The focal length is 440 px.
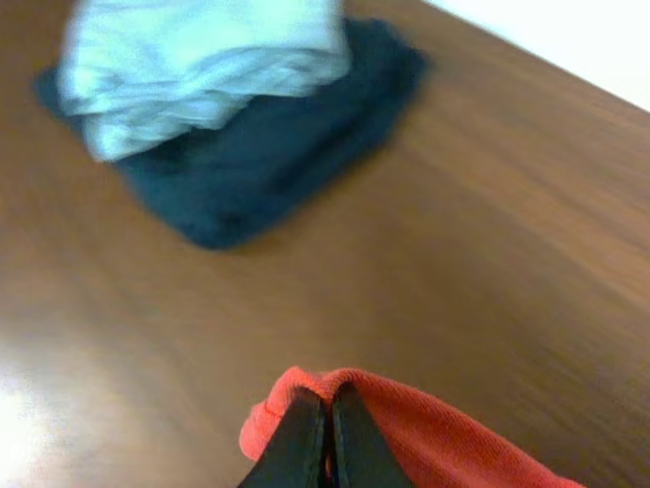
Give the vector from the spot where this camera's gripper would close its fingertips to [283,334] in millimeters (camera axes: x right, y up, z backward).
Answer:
(-27, -25, -198)

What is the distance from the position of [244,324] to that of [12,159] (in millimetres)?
294

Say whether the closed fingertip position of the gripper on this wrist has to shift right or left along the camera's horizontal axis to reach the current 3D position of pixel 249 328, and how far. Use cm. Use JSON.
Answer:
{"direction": "left", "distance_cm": 5.1}

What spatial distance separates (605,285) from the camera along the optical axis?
27.8 centimetres

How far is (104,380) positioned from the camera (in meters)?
0.295

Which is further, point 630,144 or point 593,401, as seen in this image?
point 630,144

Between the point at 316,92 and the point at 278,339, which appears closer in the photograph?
the point at 278,339

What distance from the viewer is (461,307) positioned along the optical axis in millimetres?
285

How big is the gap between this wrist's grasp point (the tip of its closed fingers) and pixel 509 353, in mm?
208

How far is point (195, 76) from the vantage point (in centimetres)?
31.7

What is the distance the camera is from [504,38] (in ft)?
1.288

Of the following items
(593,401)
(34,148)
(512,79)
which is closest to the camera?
(593,401)

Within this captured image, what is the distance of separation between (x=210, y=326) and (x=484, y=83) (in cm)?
29.7

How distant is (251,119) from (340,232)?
4.22 inches

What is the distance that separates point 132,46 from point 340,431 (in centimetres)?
33.0

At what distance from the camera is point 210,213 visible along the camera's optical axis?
0.992 ft

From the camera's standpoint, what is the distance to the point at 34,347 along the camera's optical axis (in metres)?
0.313

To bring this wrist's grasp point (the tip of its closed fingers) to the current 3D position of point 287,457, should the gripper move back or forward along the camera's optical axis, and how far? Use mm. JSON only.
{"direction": "back", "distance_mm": 34}

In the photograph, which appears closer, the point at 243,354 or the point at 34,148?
the point at 243,354

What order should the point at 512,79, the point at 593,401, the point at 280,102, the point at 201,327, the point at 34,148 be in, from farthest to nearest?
the point at 34,148
the point at 512,79
the point at 280,102
the point at 201,327
the point at 593,401

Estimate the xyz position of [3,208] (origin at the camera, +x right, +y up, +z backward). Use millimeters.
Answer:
(-281, 31, -382)

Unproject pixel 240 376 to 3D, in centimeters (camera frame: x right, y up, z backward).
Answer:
(-5.4, -8.5, -28.4)

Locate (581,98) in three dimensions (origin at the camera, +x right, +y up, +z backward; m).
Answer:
(0.207, 0.117, -0.350)

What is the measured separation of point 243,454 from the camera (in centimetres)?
26.1

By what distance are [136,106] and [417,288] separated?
23.5 centimetres

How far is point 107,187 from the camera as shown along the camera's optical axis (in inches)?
14.81

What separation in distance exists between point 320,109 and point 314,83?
0.066ft
